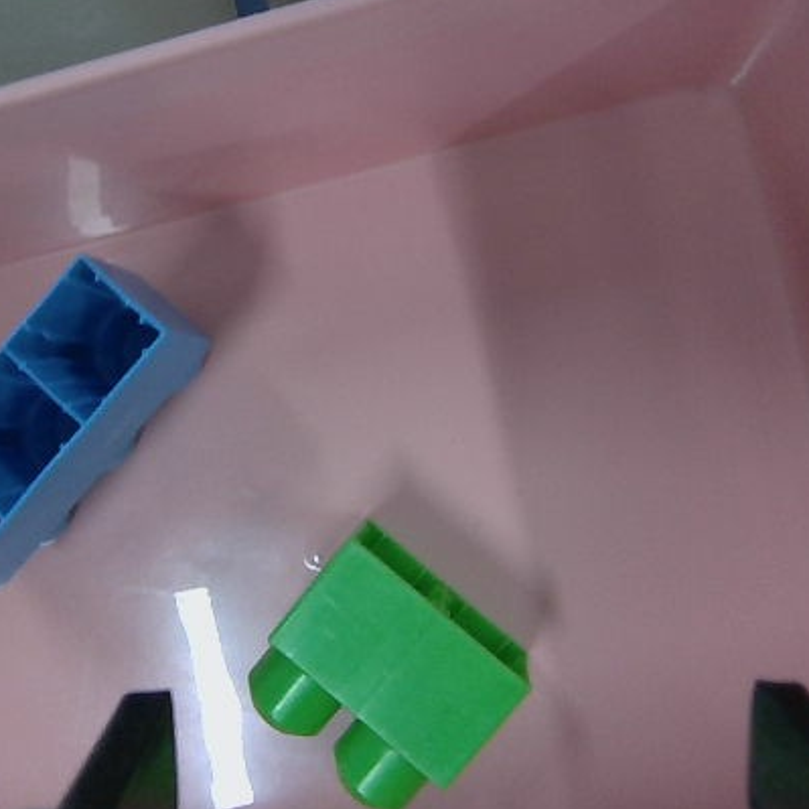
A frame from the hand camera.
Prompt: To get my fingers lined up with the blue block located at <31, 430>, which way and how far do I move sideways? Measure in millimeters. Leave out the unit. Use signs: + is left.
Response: 119

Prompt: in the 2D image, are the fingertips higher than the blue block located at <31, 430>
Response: no

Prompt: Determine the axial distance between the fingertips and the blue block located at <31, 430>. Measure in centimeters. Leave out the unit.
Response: 12.4

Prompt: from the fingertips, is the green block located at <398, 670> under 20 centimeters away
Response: yes

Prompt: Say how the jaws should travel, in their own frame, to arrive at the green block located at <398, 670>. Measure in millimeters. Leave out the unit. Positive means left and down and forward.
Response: (10, 35, 98)

